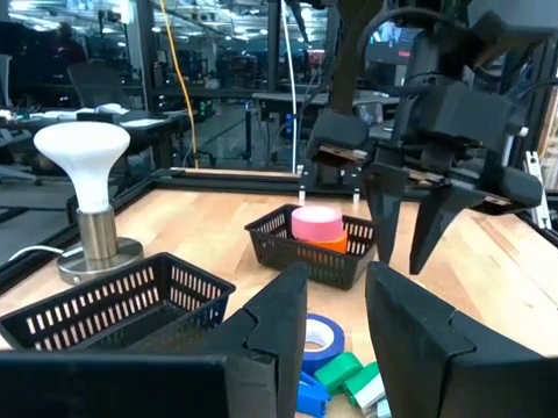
- How much deeper does point (310, 278) sit in the image than point (348, 319) in cm? Roughly is fine. Return JSON.
- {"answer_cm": 6}
- How much deeper does point (30, 193) sit in the image than point (499, 40) in cm? Roughly is fine. Return JSON.
- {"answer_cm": 336}
- How much deeper does point (134, 59) sit in the image than point (420, 292) in cm? Roughly is fine. Return JSON.
- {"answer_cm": 332}
- Please compute the straight-line distance between point (310, 278) and point (134, 59). Answer in cm. Roughly is fine. Return JSON.
- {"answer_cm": 352}
